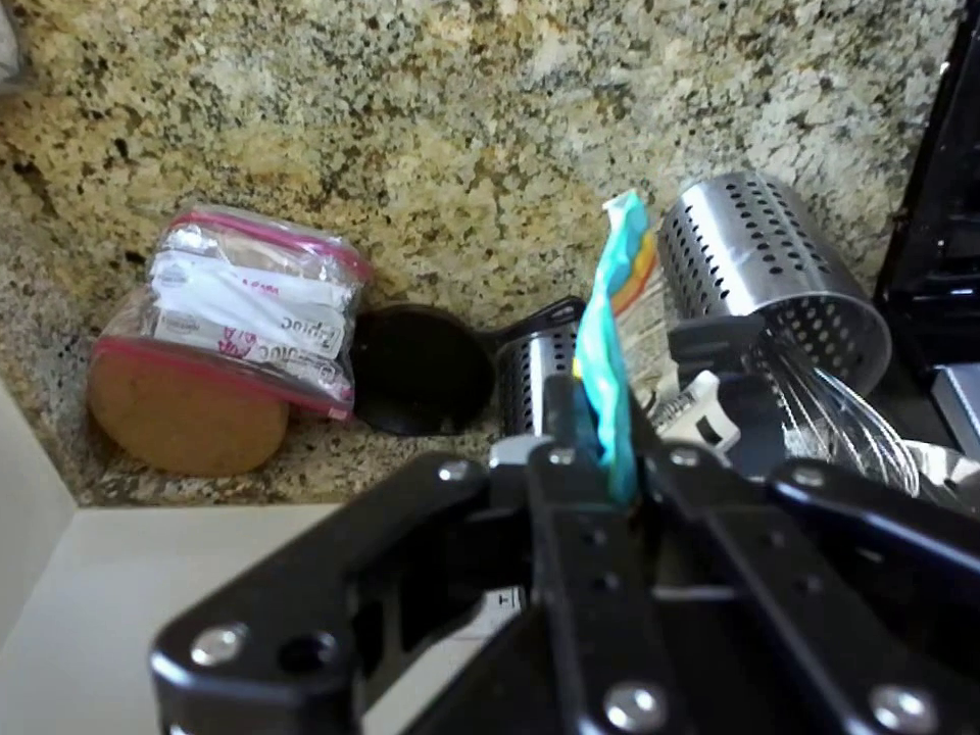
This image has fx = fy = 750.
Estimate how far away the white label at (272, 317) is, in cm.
59.3
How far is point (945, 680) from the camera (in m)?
0.073
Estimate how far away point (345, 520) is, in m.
0.108
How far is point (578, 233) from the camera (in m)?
0.641
